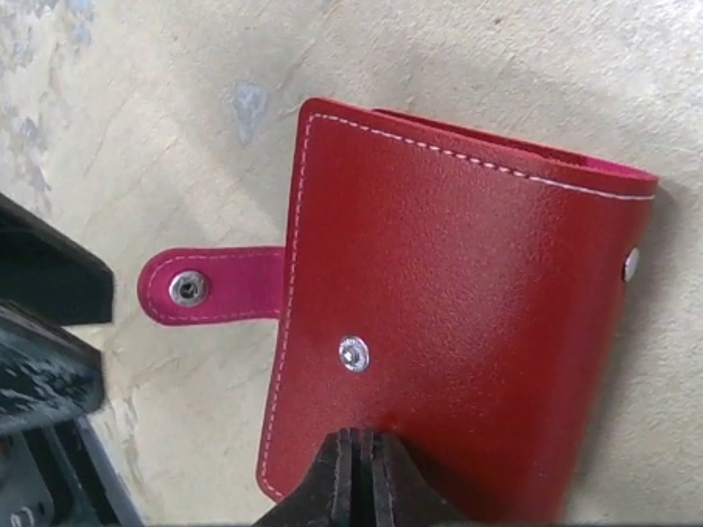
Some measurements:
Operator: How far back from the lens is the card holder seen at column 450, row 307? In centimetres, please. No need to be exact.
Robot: 13 centimetres
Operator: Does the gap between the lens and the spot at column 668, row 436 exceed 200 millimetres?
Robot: No
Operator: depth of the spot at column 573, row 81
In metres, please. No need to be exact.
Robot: 0.14 metres
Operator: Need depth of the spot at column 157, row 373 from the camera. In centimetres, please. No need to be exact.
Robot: 26 centimetres
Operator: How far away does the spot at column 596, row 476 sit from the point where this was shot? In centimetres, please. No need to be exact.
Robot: 14 centimetres
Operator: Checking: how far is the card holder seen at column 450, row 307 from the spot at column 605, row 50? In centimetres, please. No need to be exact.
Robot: 6 centimetres
